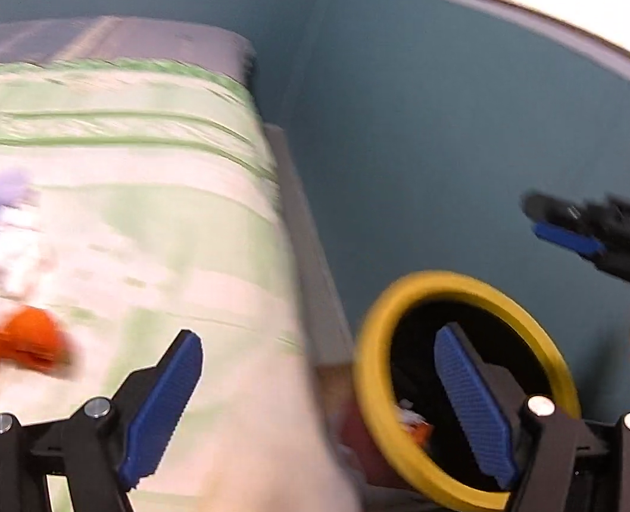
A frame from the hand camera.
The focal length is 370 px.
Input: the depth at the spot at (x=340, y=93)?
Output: 45.1 inches
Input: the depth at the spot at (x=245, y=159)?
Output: 19.9 inches
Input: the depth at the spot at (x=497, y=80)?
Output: 20.1 inches
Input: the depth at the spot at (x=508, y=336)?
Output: 15.7 inches
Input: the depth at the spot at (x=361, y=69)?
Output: 39.6 inches
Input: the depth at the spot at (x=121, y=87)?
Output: 21.7 inches
